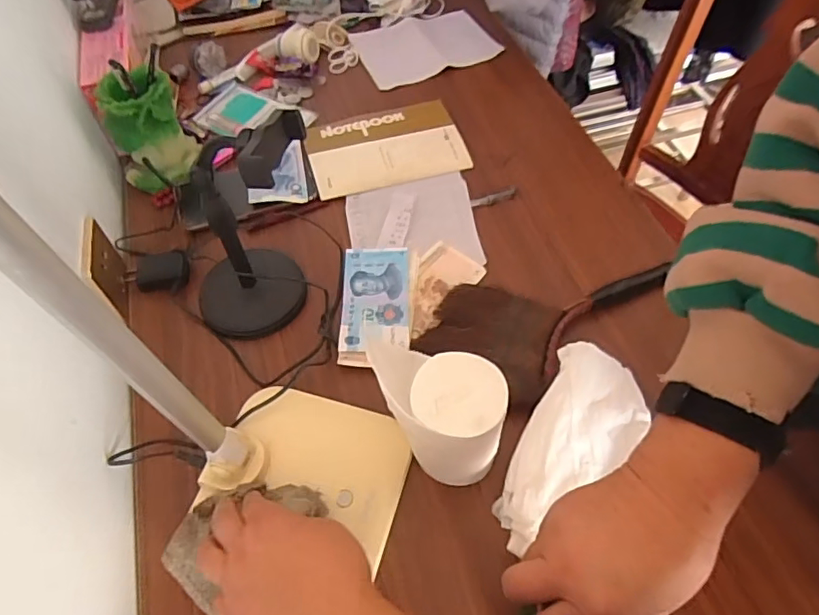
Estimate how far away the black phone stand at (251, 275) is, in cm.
49.3
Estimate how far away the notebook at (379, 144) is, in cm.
71.5
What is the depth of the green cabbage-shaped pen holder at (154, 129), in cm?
64.1
